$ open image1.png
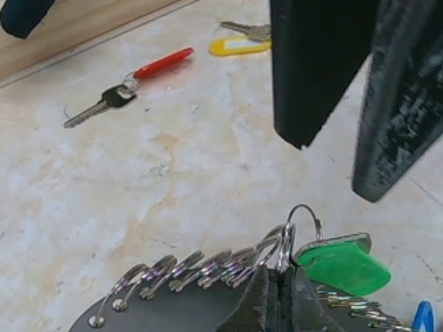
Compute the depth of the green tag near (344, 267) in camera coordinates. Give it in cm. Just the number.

16.2

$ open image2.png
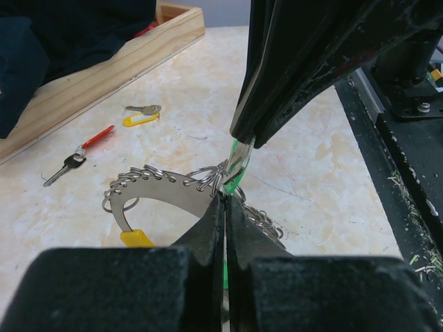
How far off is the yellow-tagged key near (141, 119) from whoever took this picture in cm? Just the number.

36.8

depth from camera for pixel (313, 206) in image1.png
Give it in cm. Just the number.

28.8

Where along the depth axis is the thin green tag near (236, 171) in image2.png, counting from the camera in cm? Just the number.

11.7

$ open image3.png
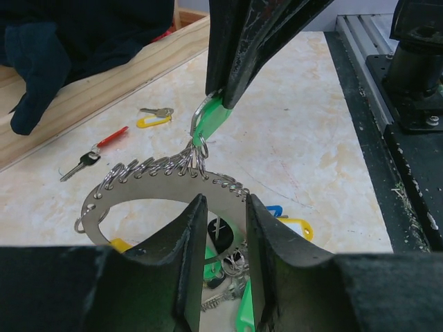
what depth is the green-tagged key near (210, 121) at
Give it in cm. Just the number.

13.4

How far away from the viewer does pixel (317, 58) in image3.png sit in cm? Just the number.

48.3

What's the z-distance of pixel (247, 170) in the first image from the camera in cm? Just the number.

31.7

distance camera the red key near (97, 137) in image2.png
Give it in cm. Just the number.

33.0

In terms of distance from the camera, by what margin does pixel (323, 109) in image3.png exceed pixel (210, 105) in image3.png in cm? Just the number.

25.3

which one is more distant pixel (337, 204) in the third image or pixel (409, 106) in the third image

pixel (409, 106) in the third image

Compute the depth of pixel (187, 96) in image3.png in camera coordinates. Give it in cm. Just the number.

42.5

